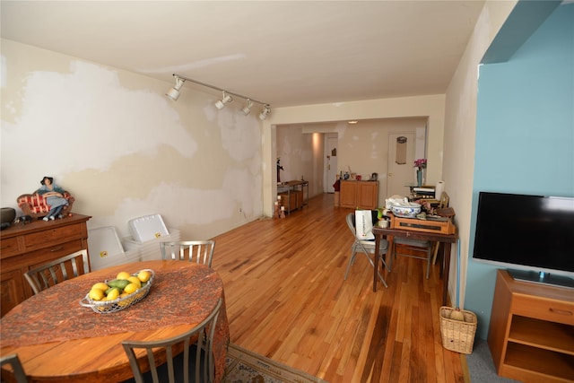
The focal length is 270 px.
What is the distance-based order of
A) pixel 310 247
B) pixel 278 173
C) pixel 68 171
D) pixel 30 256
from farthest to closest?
1. pixel 278 173
2. pixel 310 247
3. pixel 68 171
4. pixel 30 256

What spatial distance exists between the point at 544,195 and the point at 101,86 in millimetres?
4421

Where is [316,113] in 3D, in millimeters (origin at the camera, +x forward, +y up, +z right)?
(5586, 1622, 606)

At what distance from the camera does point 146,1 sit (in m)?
1.85

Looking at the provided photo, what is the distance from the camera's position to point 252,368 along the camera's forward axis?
200 centimetres

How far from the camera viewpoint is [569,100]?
1821 mm

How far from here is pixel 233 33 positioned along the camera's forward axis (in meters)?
2.34

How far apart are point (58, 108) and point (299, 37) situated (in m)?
2.64

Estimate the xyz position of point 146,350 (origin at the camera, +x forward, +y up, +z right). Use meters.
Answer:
(1.14, -0.67, -0.59)

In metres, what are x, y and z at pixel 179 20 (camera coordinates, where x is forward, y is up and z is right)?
(2.11, 1.34, -0.84)

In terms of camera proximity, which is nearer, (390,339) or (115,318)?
(115,318)

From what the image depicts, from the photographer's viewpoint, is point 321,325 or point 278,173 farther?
point 278,173

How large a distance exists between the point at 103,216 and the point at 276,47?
287cm

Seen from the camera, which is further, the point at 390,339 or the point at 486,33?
the point at 390,339

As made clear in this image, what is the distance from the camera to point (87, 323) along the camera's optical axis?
1354 mm

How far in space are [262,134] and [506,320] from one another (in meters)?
5.48

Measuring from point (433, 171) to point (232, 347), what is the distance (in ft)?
14.3

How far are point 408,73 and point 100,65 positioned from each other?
3.80 metres

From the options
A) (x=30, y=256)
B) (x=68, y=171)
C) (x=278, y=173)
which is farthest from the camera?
(x=278, y=173)

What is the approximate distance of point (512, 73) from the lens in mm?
1938

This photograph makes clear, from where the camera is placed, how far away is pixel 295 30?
230 centimetres

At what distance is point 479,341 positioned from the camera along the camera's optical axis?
2.24 meters

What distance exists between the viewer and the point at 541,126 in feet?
6.25
